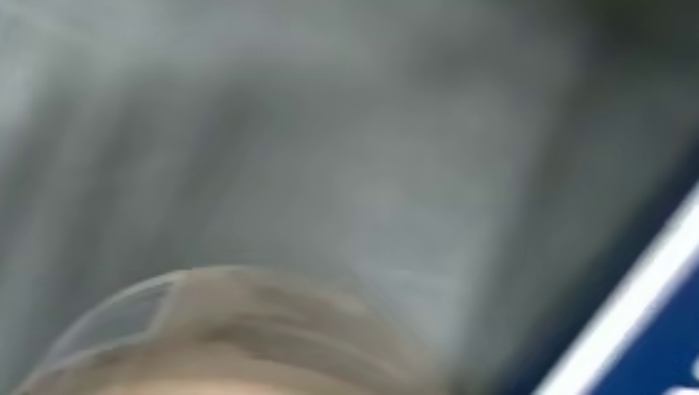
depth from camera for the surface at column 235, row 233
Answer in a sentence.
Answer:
The distance from the camera to the surface at column 235, row 233 is 4.7 inches.
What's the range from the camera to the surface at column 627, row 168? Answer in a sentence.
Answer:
Measured from the camera, the surface at column 627, row 168 is 4.9 inches away.
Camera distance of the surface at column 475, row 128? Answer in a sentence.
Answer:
The distance between the lens and the surface at column 475, row 128 is 4.8 inches.
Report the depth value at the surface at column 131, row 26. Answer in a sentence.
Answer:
Along the camera's viewing axis, the surface at column 131, row 26 is 4.5 inches out.
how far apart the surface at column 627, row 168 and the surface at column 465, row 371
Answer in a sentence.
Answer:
In the real scene, the surface at column 627, row 168 and the surface at column 465, row 371 are separated by 1.5 inches, point to point.
